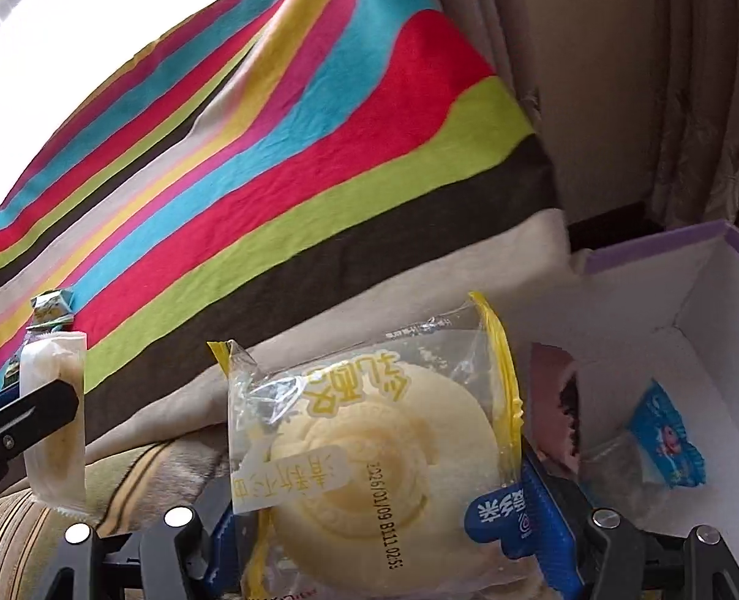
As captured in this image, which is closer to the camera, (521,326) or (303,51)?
(521,326)

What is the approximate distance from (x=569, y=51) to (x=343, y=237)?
0.55 metres

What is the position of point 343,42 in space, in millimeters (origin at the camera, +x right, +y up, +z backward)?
(-23, 203, -245)

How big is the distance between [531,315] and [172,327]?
206mm

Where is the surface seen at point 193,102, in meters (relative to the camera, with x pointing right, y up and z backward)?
(-0.256, 0.294, -0.451)

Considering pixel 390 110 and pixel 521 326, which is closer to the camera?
pixel 521 326

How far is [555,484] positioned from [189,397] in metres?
0.17

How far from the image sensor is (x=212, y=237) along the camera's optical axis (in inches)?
9.67

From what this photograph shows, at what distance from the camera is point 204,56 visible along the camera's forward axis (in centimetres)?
46.4

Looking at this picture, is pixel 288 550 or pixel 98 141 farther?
pixel 98 141

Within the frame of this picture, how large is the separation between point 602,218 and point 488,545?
919 millimetres

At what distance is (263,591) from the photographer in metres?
0.07

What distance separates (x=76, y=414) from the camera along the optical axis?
0.12 meters

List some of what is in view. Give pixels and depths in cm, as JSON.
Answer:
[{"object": "blue-wrapped snack", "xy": [667, 448], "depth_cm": 15.4}]

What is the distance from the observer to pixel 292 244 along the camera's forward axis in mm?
205

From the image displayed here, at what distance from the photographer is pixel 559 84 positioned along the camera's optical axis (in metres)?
0.49

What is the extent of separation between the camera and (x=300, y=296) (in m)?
0.18

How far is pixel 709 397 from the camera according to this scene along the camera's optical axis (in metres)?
0.18
